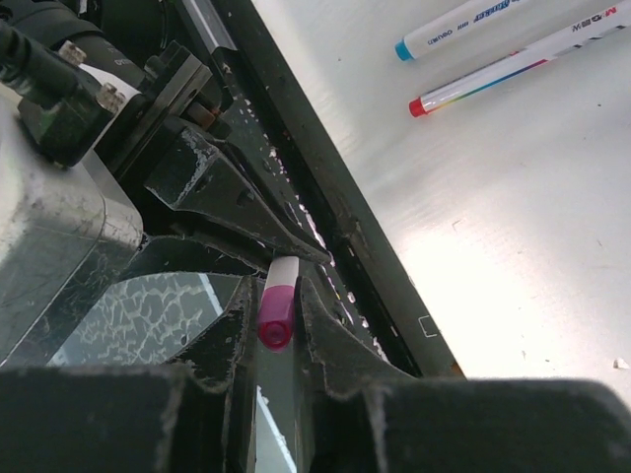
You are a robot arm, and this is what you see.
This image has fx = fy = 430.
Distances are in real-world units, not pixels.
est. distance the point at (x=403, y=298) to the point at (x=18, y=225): 22.2 cm
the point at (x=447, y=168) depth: 23.2 cm
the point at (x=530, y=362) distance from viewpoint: 22.5 cm
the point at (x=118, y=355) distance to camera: 47.4 cm
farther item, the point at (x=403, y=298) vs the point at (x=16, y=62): the point at (x=403, y=298)
